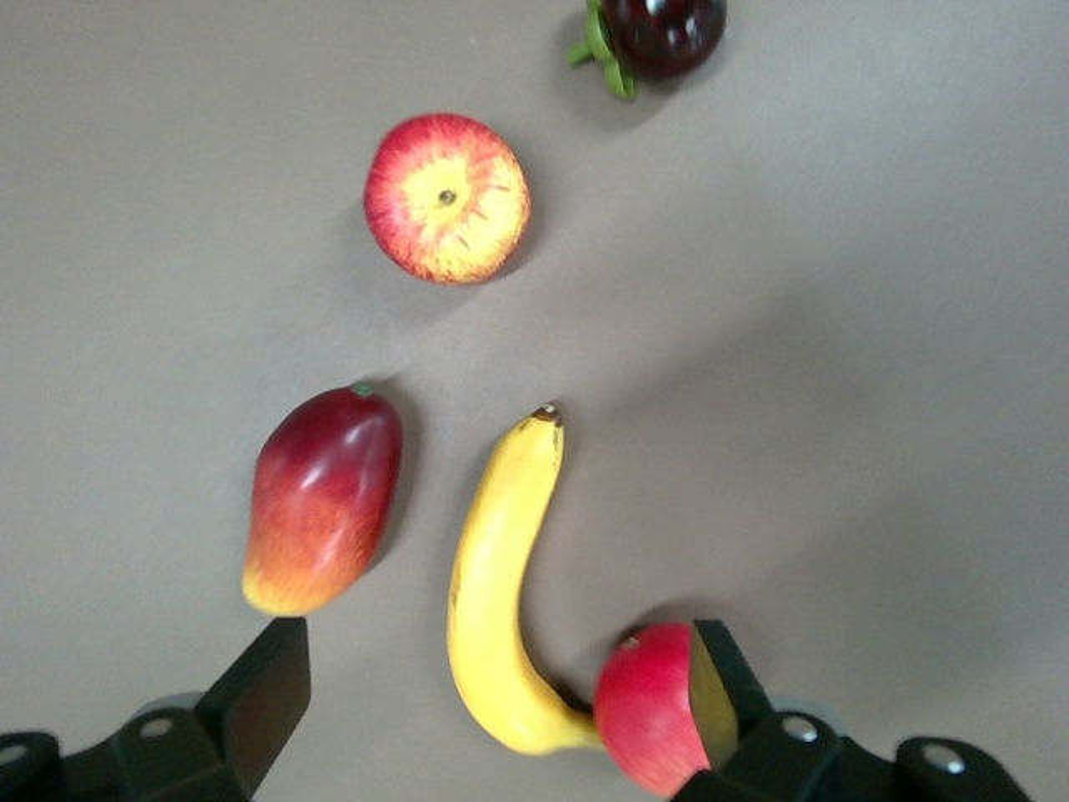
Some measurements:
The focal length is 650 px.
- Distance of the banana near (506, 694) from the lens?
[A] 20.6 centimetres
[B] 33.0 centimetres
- [B] 33.0 centimetres
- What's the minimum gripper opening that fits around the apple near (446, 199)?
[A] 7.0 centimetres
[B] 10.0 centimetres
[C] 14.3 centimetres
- [A] 7.0 centimetres
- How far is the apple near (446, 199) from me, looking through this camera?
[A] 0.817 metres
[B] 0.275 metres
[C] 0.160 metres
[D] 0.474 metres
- [B] 0.275 metres
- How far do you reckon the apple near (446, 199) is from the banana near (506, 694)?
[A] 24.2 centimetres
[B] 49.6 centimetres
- [A] 24.2 centimetres
